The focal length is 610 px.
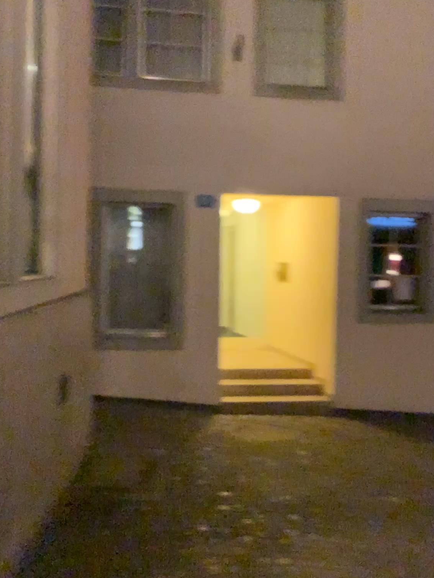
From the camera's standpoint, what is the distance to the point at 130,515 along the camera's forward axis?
13.0 ft

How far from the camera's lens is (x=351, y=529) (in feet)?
13.0

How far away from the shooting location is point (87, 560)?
3.29m

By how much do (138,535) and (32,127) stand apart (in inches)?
102

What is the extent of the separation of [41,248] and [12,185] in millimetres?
724

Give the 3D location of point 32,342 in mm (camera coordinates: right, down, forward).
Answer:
(-1050, 306, 3492)

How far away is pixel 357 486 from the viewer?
4823mm

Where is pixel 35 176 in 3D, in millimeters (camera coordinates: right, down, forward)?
(-1159, -720, 3864)

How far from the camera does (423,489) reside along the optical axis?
194 inches

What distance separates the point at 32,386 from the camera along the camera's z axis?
135 inches

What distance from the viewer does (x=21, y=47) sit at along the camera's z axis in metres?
3.35

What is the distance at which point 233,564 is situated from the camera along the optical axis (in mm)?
3362

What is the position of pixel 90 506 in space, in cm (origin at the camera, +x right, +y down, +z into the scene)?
(-83, 141, 405)

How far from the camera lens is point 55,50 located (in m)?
4.31
